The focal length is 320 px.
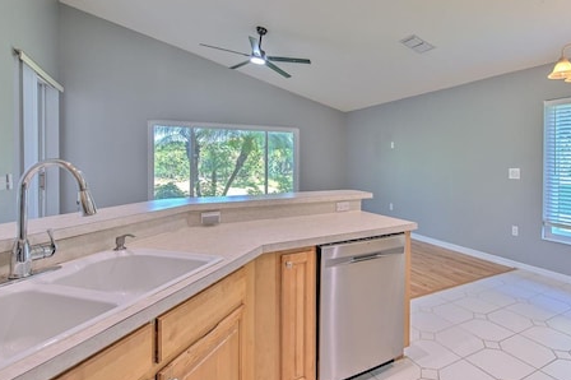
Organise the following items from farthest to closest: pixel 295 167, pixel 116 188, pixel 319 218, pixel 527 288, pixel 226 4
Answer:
pixel 295 167 > pixel 116 188 > pixel 226 4 > pixel 527 288 > pixel 319 218

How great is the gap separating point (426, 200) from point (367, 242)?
3.58m

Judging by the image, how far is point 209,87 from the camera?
5.89 metres

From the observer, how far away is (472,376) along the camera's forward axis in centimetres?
187

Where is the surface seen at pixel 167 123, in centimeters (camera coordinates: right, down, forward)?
(-191, -115, 567)

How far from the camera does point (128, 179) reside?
218 inches

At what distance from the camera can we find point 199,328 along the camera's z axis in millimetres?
1252

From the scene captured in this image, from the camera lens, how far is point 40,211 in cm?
453

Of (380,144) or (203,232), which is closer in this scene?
(203,232)

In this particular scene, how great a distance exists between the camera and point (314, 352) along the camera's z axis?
1.76m

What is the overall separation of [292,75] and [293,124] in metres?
1.24

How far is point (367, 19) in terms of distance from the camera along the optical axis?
314 cm

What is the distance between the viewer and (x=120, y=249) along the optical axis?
1.53 m

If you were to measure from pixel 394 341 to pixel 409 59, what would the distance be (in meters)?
3.29

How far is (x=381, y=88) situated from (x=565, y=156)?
8.99 feet

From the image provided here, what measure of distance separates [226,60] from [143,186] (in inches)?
98.6

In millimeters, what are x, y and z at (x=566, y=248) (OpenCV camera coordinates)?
(2994, 620, 3089)

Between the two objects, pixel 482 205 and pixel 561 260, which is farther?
pixel 482 205

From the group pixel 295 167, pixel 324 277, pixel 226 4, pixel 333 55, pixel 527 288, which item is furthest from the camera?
pixel 295 167

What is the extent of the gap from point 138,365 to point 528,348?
7.91 ft

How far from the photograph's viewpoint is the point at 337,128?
6.91 meters

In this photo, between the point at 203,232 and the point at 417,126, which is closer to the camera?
the point at 203,232

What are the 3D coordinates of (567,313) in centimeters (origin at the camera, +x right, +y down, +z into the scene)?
(240, 105, 250)
